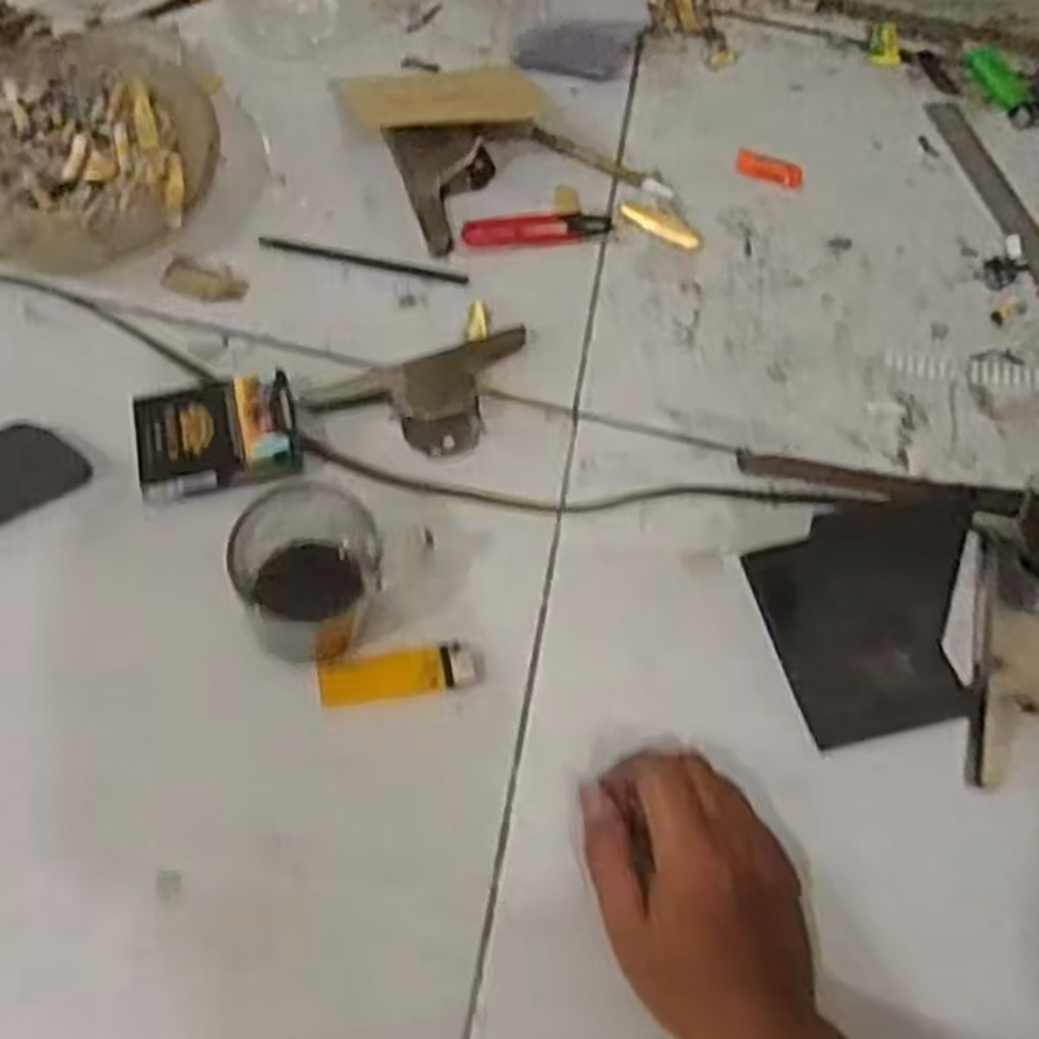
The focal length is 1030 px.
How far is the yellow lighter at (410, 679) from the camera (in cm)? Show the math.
Opposite edges: (317, 686), (482, 661)
Real size ≈ 8.7 cm
Size in pixels = sqrt((482 - 317)^2 + (686 - 661)^2) = 167 px
Distance = focal length * real size / size in pixels = 1030 * 8.7 / 167 = 53.7 cm
